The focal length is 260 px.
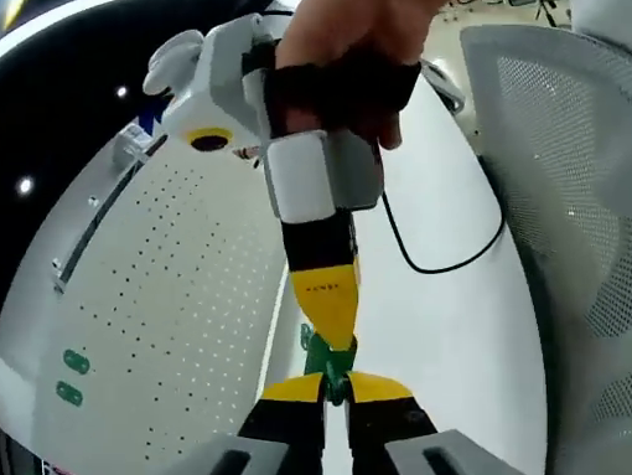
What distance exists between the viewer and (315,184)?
3.46 inches

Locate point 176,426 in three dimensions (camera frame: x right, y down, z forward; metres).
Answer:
(-0.217, 0.279, 0.278)

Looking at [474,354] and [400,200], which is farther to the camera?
[400,200]

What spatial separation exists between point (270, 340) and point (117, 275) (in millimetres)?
299

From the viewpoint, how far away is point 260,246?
0.539 meters

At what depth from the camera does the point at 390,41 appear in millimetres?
100

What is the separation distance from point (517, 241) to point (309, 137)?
26.0cm

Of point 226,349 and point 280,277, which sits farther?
point 280,277

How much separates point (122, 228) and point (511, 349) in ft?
1.752

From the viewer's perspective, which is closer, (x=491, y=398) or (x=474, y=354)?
(x=491, y=398)

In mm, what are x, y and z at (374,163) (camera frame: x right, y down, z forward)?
(24, -31, 105)

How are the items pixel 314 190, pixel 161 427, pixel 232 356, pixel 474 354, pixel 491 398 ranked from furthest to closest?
1. pixel 232 356
2. pixel 161 427
3. pixel 474 354
4. pixel 491 398
5. pixel 314 190

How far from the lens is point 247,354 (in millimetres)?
419

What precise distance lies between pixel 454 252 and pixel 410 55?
0.221 meters

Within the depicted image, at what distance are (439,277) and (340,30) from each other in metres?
0.255

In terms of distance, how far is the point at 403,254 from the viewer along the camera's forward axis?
1.050 feet

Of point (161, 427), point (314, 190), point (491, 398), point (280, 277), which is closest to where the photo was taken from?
point (314, 190)

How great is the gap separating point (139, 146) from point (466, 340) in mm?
3137

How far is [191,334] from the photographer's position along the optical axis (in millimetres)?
368

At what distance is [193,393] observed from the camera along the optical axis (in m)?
0.324

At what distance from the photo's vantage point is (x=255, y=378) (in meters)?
0.407

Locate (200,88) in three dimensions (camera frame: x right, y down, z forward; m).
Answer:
(-0.053, -0.067, 0.096)

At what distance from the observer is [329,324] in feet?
0.358
